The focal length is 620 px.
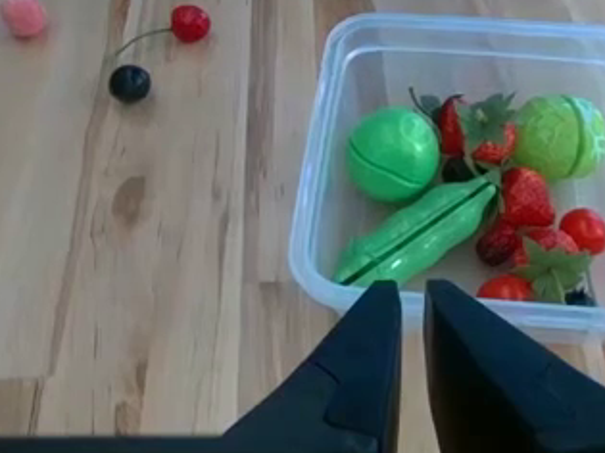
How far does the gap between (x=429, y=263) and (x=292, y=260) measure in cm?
8.0

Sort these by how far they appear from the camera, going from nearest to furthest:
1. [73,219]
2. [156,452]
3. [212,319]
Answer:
[156,452] < [212,319] < [73,219]

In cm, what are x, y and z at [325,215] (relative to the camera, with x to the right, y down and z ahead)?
(1.4, -0.6, 36.1)

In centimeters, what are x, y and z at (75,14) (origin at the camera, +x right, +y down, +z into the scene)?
(-18.0, -16.9, 50.2)

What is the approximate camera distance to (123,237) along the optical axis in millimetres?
385

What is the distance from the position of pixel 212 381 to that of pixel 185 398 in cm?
1.6

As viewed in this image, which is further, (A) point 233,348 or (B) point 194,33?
(B) point 194,33

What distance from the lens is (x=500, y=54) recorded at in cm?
36.3

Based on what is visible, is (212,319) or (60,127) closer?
(212,319)

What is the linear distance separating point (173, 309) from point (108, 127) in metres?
0.15

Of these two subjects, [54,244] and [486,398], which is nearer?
[486,398]

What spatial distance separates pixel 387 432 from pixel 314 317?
0.934 ft

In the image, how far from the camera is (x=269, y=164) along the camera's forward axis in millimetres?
407

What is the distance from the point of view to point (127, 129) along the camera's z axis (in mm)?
431

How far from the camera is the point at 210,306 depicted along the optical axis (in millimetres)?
355

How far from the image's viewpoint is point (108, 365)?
34.1 cm

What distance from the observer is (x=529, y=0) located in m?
0.48

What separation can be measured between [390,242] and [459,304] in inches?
9.46

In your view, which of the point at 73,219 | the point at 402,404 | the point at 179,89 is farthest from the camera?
the point at 179,89

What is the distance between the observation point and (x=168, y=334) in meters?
0.35

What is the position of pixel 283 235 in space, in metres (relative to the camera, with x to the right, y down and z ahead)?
(-0.011, 0.005, 0.377)

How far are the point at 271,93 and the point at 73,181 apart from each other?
0.14 meters

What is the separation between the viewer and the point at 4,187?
41.1 centimetres
